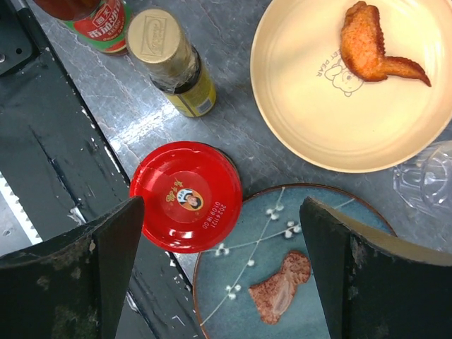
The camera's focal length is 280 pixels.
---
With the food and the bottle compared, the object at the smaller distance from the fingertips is the bottle.
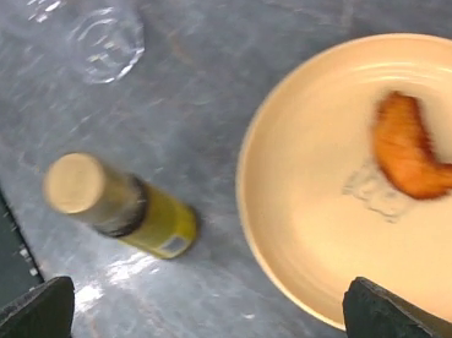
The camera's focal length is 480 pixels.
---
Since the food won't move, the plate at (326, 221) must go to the right in the image to meet it.
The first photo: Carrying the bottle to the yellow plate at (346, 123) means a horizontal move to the right in the frame.
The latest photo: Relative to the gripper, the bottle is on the left.
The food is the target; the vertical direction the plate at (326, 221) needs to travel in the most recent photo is up.
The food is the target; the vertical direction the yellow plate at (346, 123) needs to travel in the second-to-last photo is up.
